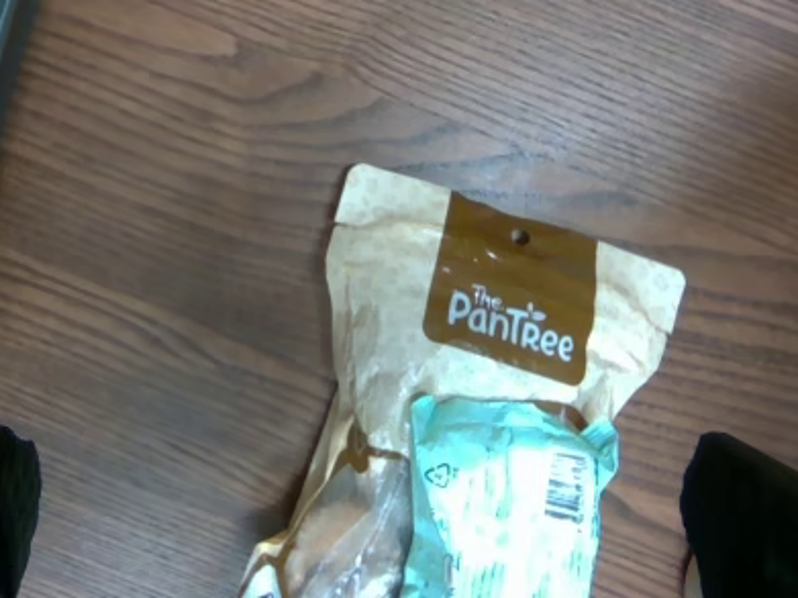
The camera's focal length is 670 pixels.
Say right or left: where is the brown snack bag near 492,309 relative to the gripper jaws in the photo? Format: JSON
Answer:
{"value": "right"}
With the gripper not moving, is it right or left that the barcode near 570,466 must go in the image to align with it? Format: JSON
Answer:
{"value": "left"}
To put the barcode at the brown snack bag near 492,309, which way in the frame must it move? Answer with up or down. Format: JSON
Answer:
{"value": "up"}
